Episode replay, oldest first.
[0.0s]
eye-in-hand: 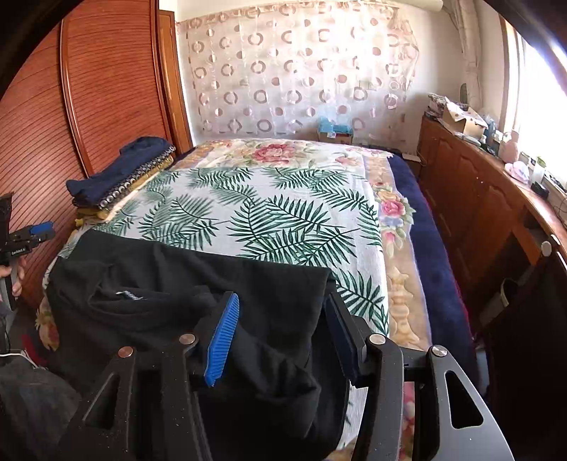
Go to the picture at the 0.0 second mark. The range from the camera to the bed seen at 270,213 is 35.3cm.
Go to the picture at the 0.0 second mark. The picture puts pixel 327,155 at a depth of 120.9cm.
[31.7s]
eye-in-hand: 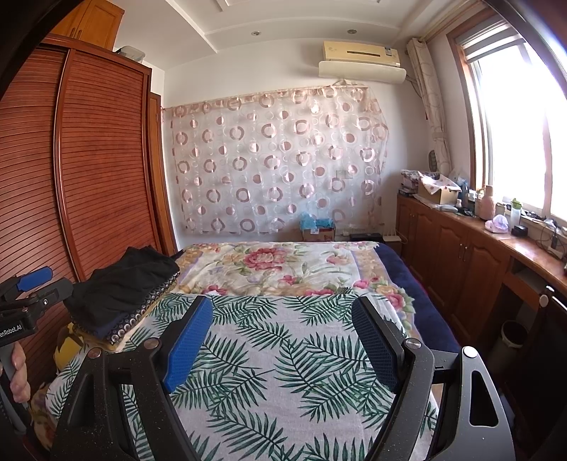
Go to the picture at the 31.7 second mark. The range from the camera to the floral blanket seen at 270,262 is 133.7cm.
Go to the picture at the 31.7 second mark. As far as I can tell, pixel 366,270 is 115.9cm from the camera.
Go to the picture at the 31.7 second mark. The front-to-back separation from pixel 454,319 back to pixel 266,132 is 79.4cm.
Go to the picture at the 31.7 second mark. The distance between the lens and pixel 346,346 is 38.2cm.
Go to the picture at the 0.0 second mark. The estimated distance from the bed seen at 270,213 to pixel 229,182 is 15.1cm.
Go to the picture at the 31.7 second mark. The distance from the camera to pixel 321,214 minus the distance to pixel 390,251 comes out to 79.1cm.
